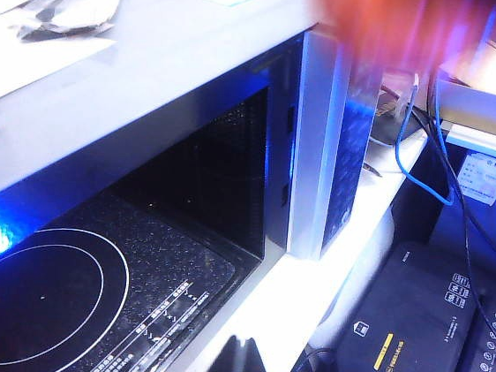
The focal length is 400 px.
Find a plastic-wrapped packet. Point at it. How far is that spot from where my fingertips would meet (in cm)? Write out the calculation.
Where the fingertips would meet: pixel (241, 342), depth ≈ 9.5 cm
Plastic-wrapped packet: pixel (80, 0), depth ≈ 25.0 cm
Forward = object depth - fingertip depth = 25.0 - 9.5 = 15.5 cm
Right of the fingertips ≈ -11.5 cm
Down from the fingertips ≈ -15.1 cm
Distance = √(forward² + right² + down²) = √(15.5² + (-11.5)² + (-15.1)²) = 24.5 cm
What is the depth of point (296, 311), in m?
0.38
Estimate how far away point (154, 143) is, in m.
0.18
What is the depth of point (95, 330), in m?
0.32
